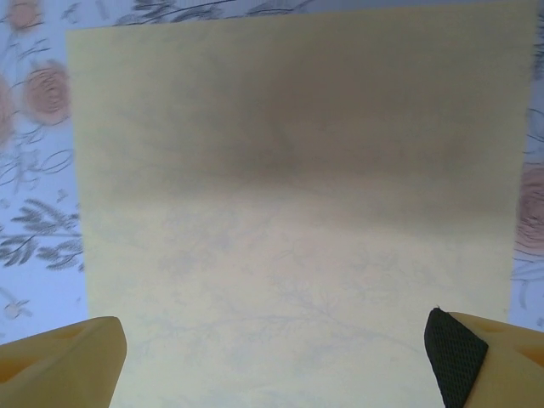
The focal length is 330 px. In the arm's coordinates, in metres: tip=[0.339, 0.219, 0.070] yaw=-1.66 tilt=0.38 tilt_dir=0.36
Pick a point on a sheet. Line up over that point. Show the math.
Sheet: pixel (289, 212)
Spot straight below the gripper: (298, 270)
Offset right in the picture ≈ -0.003 m
Offset up in the picture ≈ 0.026 m
Picture right, in the arm's axes = (cos(yaw), sin(yaw)) = (cos(-1.66), sin(-1.66)) = (-0.089, -0.996)
Picture up, in the arm's axes = (-sin(yaw), cos(yaw)) = (0.996, -0.089)
Move = offset right × picture right + offset up × picture up = -0.003 × (-0.089, -0.996) + 0.026 × (0.996, -0.089) = (0.026, 0.001) m
Target = tip + move = (0.339, 0.219) + (0.026, 0.001) = (0.365, 0.220) m
Length of the move = √(0.026² + 0.001²) = 0.026 m
Already lined up (within 0.02 m)? 0.026 ≥ 0.02, so no
